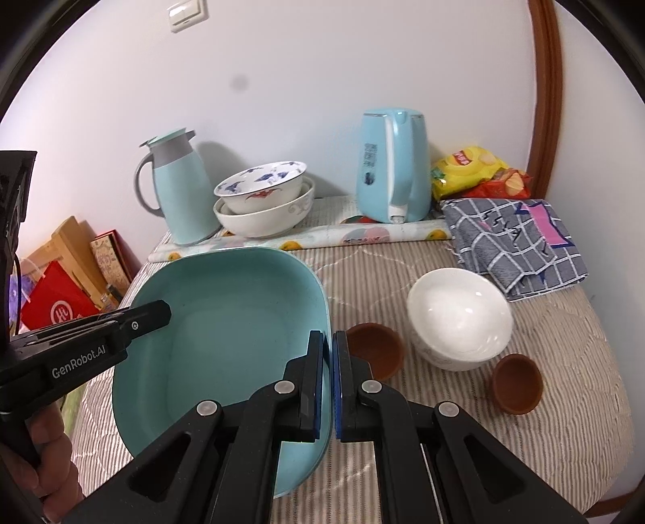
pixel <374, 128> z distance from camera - 35 centimetres
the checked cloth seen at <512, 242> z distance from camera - 32 centimetres
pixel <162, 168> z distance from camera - 37 centimetres
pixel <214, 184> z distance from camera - 53 centimetres
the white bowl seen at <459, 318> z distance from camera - 26 centimetres
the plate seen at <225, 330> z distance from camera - 15 centimetres
